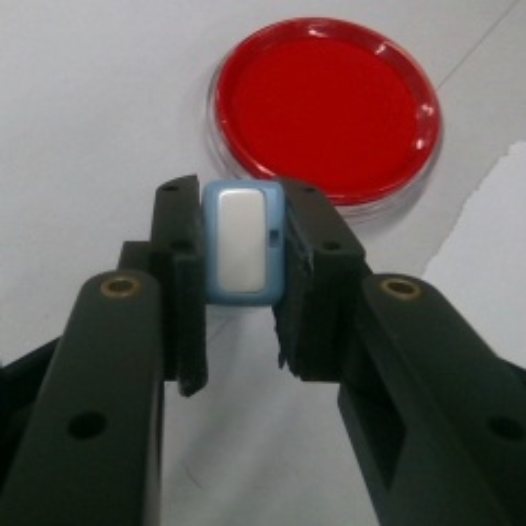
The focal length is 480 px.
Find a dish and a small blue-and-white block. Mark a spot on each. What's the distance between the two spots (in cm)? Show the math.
Dish: at (327, 106), depth ~ 16.1 cm
Small blue-and-white block: at (242, 242), depth ~ 10.3 cm
Offset in the image plane ~ 5.9 cm
Depth offset = 16.1 - 10.3 = 5.8 cm
Total distance = sqrt(offset in the image plane**2 + depth offset**2) = sqrt(5.9**2 + 5.8**2) = 8.3 cm
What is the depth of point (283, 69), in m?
0.166
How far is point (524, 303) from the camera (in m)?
0.150
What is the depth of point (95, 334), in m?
0.068
